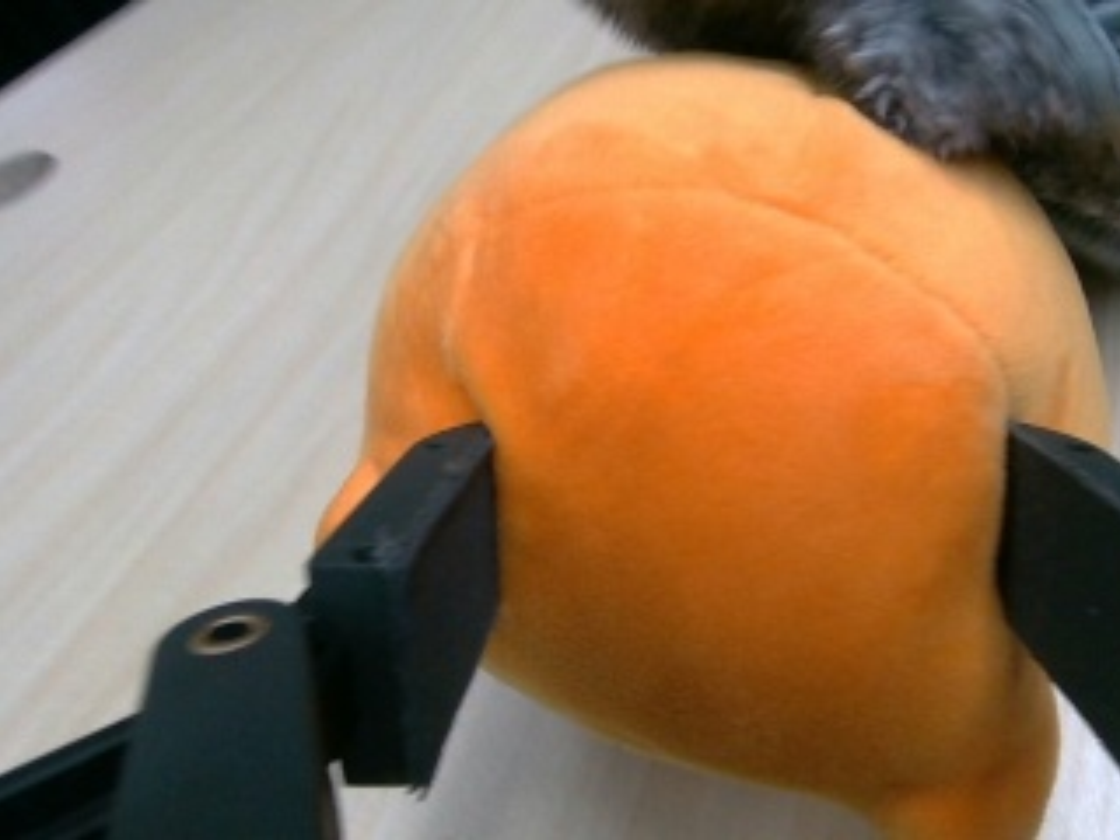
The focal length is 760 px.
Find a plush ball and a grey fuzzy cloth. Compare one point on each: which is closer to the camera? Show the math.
Plush ball: at (743, 309), depth: about 8.3 cm
Grey fuzzy cloth: at (1114, 211), depth: about 16.4 cm
Depths: 8.3 < 16.4
Closer to the camera: plush ball
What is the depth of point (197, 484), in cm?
22.1
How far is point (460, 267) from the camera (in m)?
0.095
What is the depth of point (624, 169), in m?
0.090
